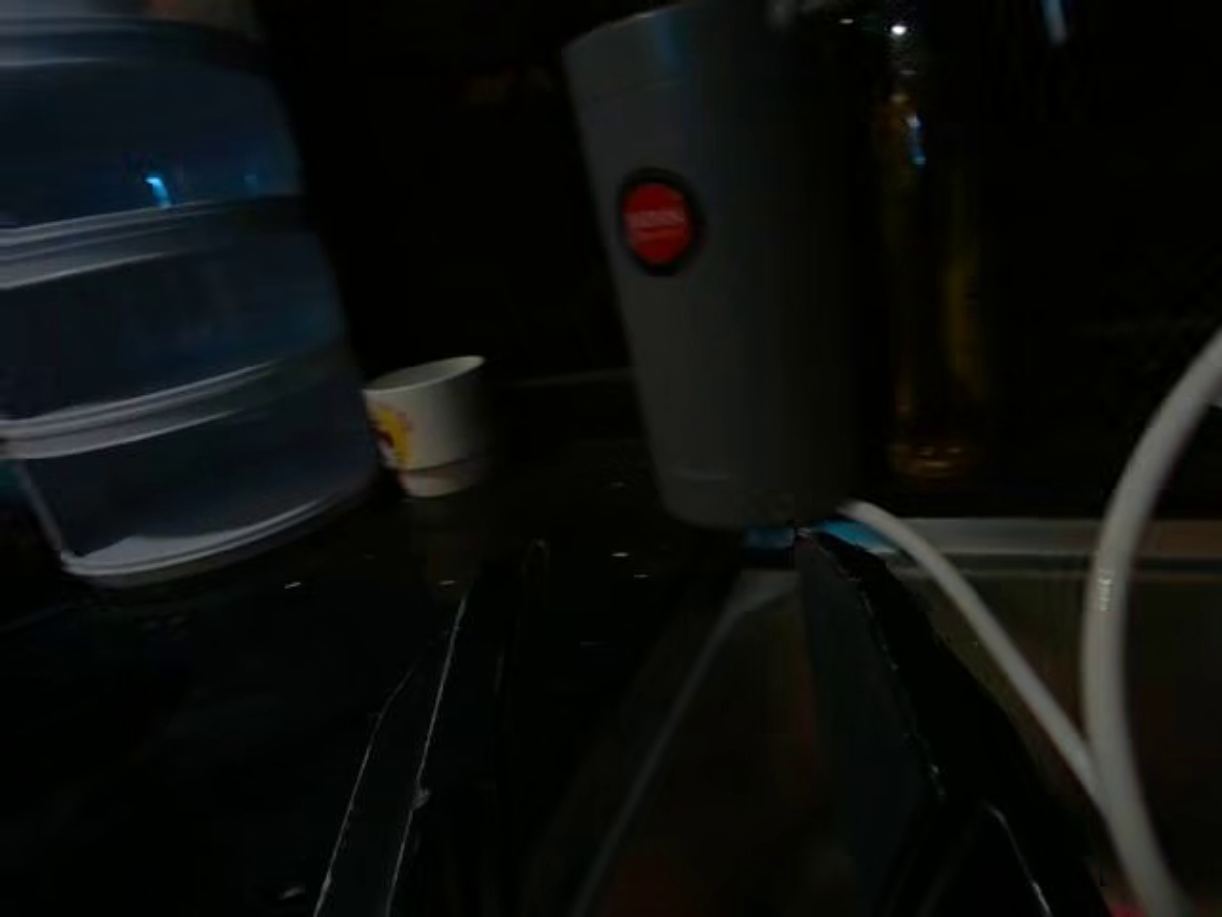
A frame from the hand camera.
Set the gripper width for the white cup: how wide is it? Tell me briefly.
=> Best guess: 79 mm.
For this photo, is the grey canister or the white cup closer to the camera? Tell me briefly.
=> It's the grey canister.
